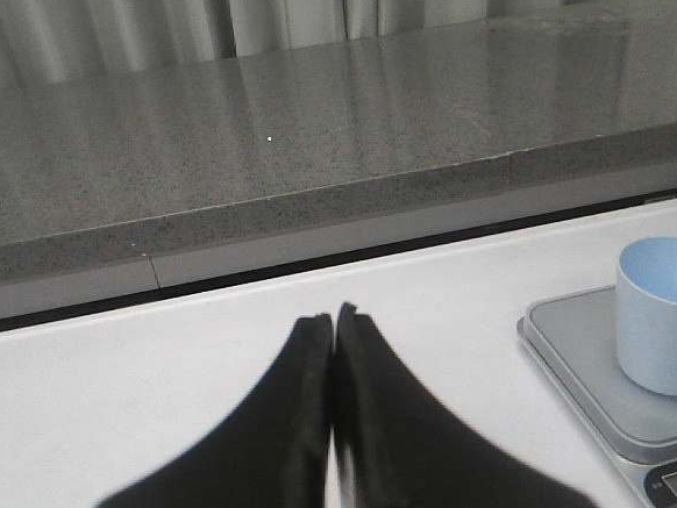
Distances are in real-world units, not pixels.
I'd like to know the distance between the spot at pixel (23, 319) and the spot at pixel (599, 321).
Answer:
~52.3 centimetres
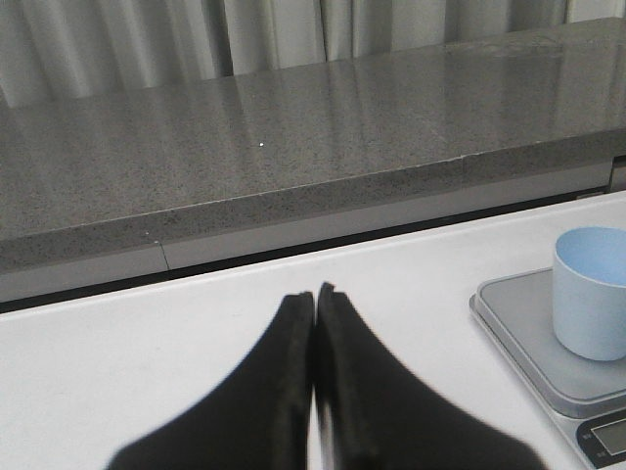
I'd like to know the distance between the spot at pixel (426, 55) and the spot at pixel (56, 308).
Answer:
~85.8 centimetres
